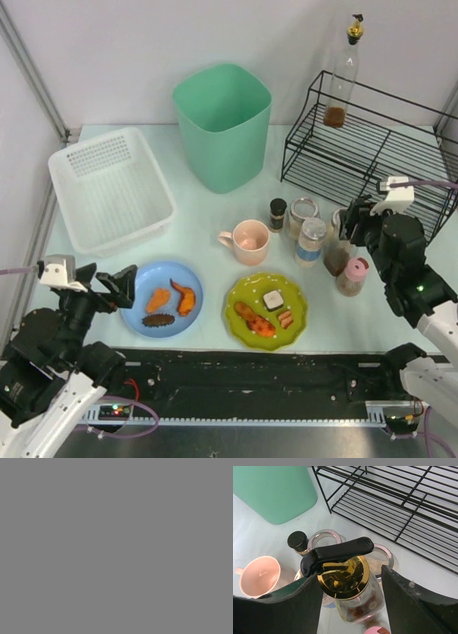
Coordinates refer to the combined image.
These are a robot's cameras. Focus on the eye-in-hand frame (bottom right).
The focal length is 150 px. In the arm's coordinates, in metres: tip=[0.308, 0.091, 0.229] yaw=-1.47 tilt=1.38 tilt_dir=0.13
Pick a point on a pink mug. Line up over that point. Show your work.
Pink mug: at (259, 575)
Going straight down, the gripper lands at: (353, 568)
Offset right in the picture ≈ -0.239 m
Offset up in the picture ≈ 0.057 m (measured in the arm's xy plane; from this camera angle, the point appears below the landing spot)
Picture right, in the arm's axes = (cos(yaw), sin(yaw)) = (cos(-1.47), sin(-1.47)) = (0.101, -0.995)
Picture up, in the arm's axes = (-sin(yaw), cos(yaw)) = (0.995, 0.101)
Move = offset right × picture right + offset up × picture up = -0.239 × (0.101, -0.995) + 0.057 × (0.995, 0.101) = (0.033, 0.244) m
Goal = tip + move = (0.308, 0.091) + (0.033, 0.244) = (0.341, 0.335) m
Distance to move = √(0.033² + 0.244²) = 0.246 m
Lined up to begin with (within 0.02 m)? 0.246 ≥ 0.02, so no
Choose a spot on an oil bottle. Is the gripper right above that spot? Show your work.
Oil bottle: at (344, 578)
Going straight down, the gripper lands at: (353, 568)
Offset right in the picture ≈ -0.002 m
Offset up in the picture ≈ -0.020 m
Picture right, in the arm's axes = (cos(yaw), sin(yaw)) = (cos(-1.47), sin(-1.47)) = (0.101, -0.995)
Picture up, in the arm's axes = (-sin(yaw), cos(yaw)) = (0.995, 0.101)
Move = offset right × picture right + offset up × picture up = -0.002 × (0.101, -0.995) + (-0.020) × (0.995, 0.101) = (-0.020, 0.000) m
Goal = tip + move = (0.308, 0.091) + (-0.020, 0.000) = (0.288, 0.091) m
Distance to move = √((-0.020)² + 0.000²) = 0.02000 m
Lined up (within 0.02 m)? 0.02000 ≥ 0.02, so no
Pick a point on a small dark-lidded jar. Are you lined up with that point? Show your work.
Small dark-lidded jar: at (297, 540)
Going straight down, the gripper lands at: (353, 568)
Offset right in the picture ≈ -0.131 m
Offset up in the picture ≈ 0.109 m
Picture right, in the arm's axes = (cos(yaw), sin(yaw)) = (cos(-1.47), sin(-1.47)) = (0.101, -0.995)
Picture up, in the arm's axes = (-sin(yaw), cos(yaw)) = (0.995, 0.101)
Move = offset right × picture right + offset up × picture up = -0.131 × (0.101, -0.995) + 0.109 × (0.995, 0.101) = (0.095, 0.141) m
Goal = tip + move = (0.308, 0.091) + (0.095, 0.141) = (0.403, 0.232) m
Distance to move = √(0.095² + 0.141²) = 0.170 m
Lined up (within 0.02 m)? 0.170 ≥ 0.02, so no
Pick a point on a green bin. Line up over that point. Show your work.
Green bin: at (266, 490)
Going straight down, the gripper lands at: (353, 568)
Offset right in the picture ≈ -0.217 m
Offset up in the picture ≈ 0.237 m
Picture right, in the arm's axes = (cos(yaw), sin(yaw)) = (cos(-1.47), sin(-1.47)) = (0.101, -0.995)
Picture up, in the arm's axes = (-sin(yaw), cos(yaw)) = (0.995, 0.101)
Move = offset right × picture right + offset up × picture up = -0.217 × (0.101, -0.995) + 0.237 × (0.995, 0.101) = (0.214, 0.240) m
Goal = tip + move = (0.308, 0.091) + (0.214, 0.240) = (0.522, 0.331) m
Distance to move = √(0.214² + 0.240²) = 0.322 m
Lined up to begin with (within 0.02 m)? 0.322 ≥ 0.02, so no
